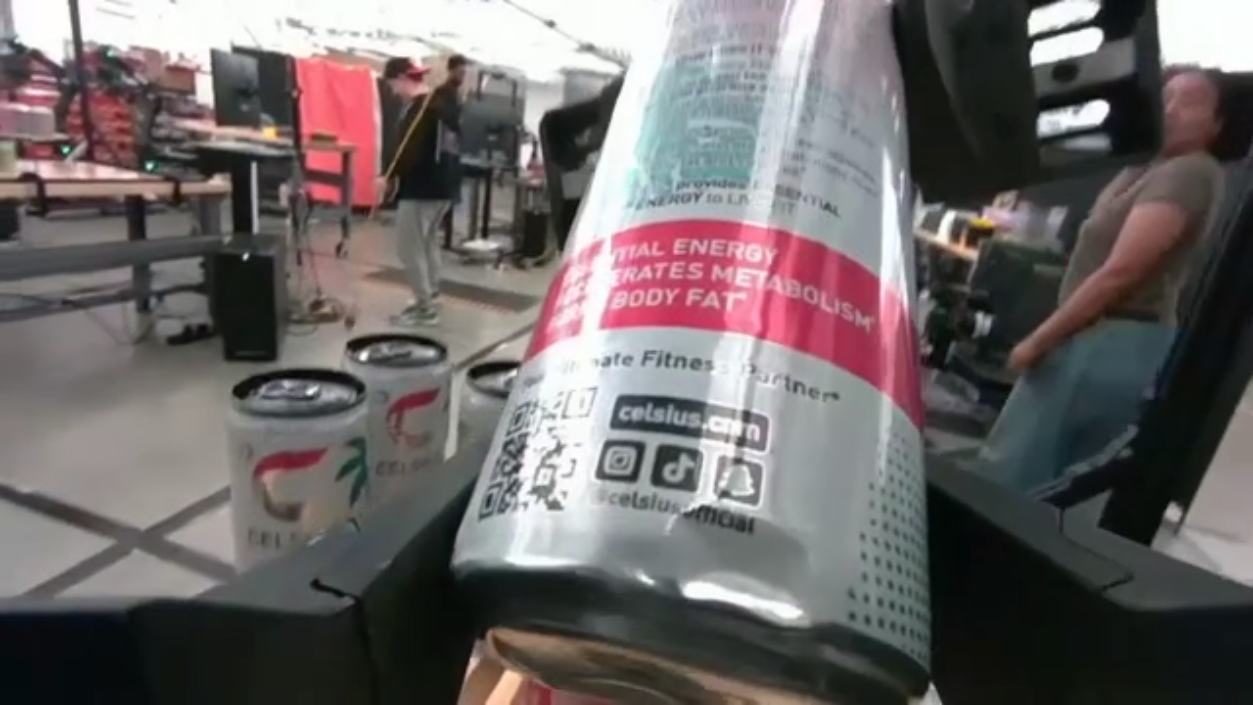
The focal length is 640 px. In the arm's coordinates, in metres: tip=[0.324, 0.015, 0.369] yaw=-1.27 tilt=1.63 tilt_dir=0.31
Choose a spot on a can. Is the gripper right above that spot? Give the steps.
Can: at (727, 353)
Going straight down, the gripper lands at: (689, 468)
Offset right in the image ≈ -0.003 m
Offset up in the image ≈ -0.031 m (measured parallel to the ground, though from here the point appears above the landing spot)
Image right, in the arm's axes = (cos(yaw), sin(yaw)) = (cos(-1.27), sin(-1.27)) = (0.296, -0.955)
Image up, in the arm's axes = (-sin(yaw), cos(yaw)) = (0.955, 0.296)
Move = offset right × image right + offset up × image up = -0.003 × (0.296, -0.955) + (-0.031) × (0.955, 0.296) = (-0.030, -0.006) m
New position = tip + move = (0.324, 0.015) + (-0.030, -0.006) = (0.294, 0.009) m
Length of the move = √((-0.030)² + (-0.006)²) = 0.031 m
Lined up (within 0.02 m)? 0.031 ≥ 0.02, so no
